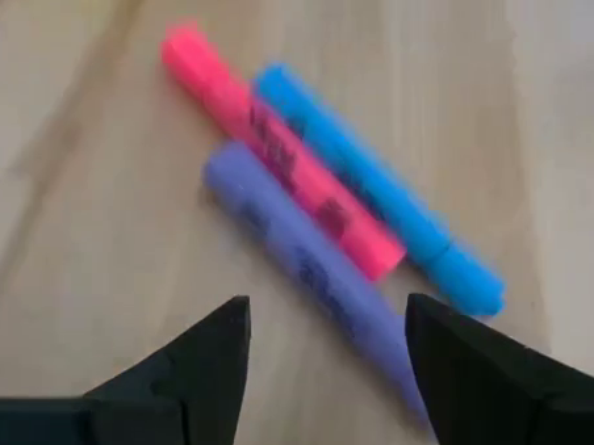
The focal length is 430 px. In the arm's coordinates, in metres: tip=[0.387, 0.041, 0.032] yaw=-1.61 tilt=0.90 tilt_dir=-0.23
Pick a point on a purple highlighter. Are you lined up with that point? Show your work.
Purple highlighter: at (308, 275)
Spot straight below the gripper: (291, 343)
Offset right in the picture ≈ 0.001 m
Offset up in the picture ≈ 0.017 m
Picture right, in the arm's axes = (cos(yaw), sin(yaw)) = (cos(-1.61), sin(-1.61)) = (-0.039, -0.999)
Picture up, in the arm's axes = (-sin(yaw), cos(yaw)) = (0.999, -0.039)
Move = offset right · picture right + offset up · picture up = 0.001 · (-0.039, -0.999) + 0.017 · (0.999, -0.039) = (0.017, -0.002) m
Goal = tip + move = (0.387, 0.041) + (0.017, -0.002) = (0.404, 0.039) m
Length of the move = √(0.017² + (-0.002)²) = 0.017 m
Lined up (within 0.02 m)? 0.017 < 0.02, so yes
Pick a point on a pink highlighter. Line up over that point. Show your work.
Pink highlighter: at (281, 150)
Spot straight below the gripper: (291, 343)
Offset right in the picture ≈ -0.009 m
Offset up in the picture ≈ 0.061 m
Picture right, in the arm's axes = (cos(yaw), sin(yaw)) = (cos(-1.61), sin(-1.61)) = (-0.039, -0.999)
Picture up, in the arm's axes = (-sin(yaw), cos(yaw)) = (0.999, -0.039)
Move = offset right · picture right + offset up · picture up = -0.009 · (-0.039, -0.999) + 0.061 · (0.999, -0.039) = (0.061, 0.007) m
Goal = tip + move = (0.387, 0.041) + (0.061, 0.007) = (0.448, 0.048) m
Length of the move = √(0.061² + 0.007²) = 0.061 m
Lined up to begin with (within 0.02 m)? 0.061 ≥ 0.02, so no
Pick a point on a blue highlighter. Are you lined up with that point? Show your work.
Blue highlighter: at (379, 190)
Spot straight below the gripper: (291, 343)
Offset right in the picture ≈ 0.028 m
Offset up in the picture ≈ 0.052 m
Picture right, in the arm's axes = (cos(yaw), sin(yaw)) = (cos(-1.61), sin(-1.61)) = (-0.039, -0.999)
Picture up, in the arm's axes = (-sin(yaw), cos(yaw)) = (0.999, -0.039)
Move = offset right · picture right + offset up · picture up = 0.028 · (-0.039, -0.999) + 0.052 · (0.999, -0.039) = (0.051, -0.030) m
Goal = tip + move = (0.387, 0.041) + (0.051, -0.030) = (0.438, 0.011) m
Length of the move = √(0.051² + (-0.030)²) = 0.059 m
Lined up (within 0.02 m)? 0.059 ≥ 0.02, so no
